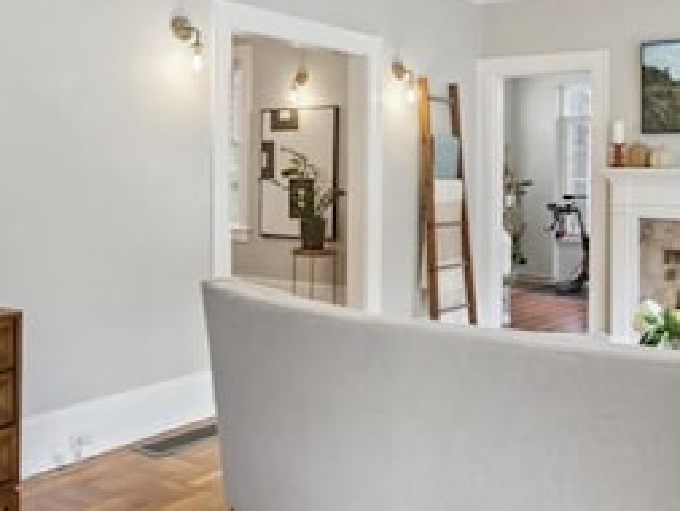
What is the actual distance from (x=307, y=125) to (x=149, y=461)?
352 cm

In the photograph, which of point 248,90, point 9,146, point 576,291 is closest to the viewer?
point 9,146

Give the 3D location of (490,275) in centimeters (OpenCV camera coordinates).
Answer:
(114, 14, 626)

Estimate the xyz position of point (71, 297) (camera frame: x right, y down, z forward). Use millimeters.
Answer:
(-1096, 155, 3601)

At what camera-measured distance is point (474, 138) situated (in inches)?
241

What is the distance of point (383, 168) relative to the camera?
17.5 feet

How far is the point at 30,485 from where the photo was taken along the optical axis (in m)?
3.41

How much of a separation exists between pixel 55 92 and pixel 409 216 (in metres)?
2.75

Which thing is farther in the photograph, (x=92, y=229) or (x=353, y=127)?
(x=353, y=127)

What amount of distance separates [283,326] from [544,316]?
17.4ft

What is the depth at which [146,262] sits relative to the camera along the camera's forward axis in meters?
3.90

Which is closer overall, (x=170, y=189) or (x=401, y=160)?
(x=170, y=189)

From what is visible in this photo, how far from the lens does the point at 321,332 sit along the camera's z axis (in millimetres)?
2220

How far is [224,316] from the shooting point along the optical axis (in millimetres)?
2587

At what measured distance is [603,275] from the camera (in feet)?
18.6

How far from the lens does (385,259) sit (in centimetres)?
542

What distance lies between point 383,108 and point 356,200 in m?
0.61

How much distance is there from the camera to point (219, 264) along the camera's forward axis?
422cm

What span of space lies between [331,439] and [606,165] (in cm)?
390

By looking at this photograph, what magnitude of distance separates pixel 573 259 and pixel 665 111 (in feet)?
12.3

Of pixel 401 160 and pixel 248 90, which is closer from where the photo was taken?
pixel 401 160

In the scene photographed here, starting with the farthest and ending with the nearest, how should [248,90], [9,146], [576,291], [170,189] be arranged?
1. [576,291]
2. [248,90]
3. [170,189]
4. [9,146]

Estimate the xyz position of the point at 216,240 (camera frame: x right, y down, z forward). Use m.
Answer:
(-0.59, -0.09, 4.17)
